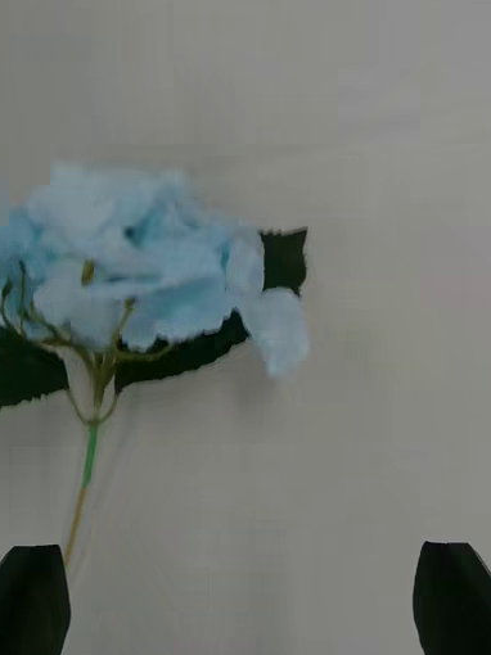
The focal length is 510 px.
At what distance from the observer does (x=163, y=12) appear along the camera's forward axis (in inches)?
10.53

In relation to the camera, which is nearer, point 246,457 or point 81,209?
point 81,209

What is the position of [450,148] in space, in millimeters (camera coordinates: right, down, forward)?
(97, -85, 238)

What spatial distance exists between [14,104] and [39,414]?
0.178m

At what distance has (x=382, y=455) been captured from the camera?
0.783 ft

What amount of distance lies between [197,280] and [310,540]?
0.459ft

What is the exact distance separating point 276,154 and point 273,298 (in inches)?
3.68

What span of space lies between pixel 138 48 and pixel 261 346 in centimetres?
18.9

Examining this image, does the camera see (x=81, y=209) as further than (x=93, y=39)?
No

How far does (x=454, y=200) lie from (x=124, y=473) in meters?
0.211

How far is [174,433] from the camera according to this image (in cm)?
25.7

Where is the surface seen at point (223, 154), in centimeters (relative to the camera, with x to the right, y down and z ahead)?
(-1.2, -8.9, 25.8)

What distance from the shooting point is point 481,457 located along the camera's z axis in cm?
23.1

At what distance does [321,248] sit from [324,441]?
0.093 meters

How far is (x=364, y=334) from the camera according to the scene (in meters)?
0.242

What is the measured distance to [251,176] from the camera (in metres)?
0.255

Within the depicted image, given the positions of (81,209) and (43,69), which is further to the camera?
(43,69)

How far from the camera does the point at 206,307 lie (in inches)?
7.39

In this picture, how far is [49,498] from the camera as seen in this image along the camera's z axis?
0.876ft

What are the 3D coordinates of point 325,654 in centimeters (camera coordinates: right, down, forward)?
(3.7, 15.2, 24.0)

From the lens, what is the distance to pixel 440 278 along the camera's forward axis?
237 mm
